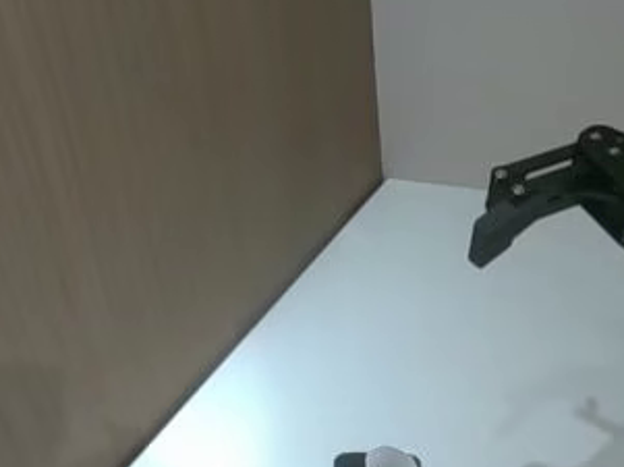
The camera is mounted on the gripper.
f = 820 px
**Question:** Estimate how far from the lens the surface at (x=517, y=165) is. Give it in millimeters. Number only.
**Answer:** 303

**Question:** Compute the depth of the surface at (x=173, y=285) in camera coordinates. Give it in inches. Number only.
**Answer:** 23.0

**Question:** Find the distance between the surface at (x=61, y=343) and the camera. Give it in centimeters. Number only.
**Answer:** 48.4

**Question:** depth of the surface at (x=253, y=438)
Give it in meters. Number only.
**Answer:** 0.568

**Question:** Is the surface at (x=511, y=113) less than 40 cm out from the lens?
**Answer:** no

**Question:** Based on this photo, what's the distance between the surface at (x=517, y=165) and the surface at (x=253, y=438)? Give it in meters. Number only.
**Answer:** 0.336

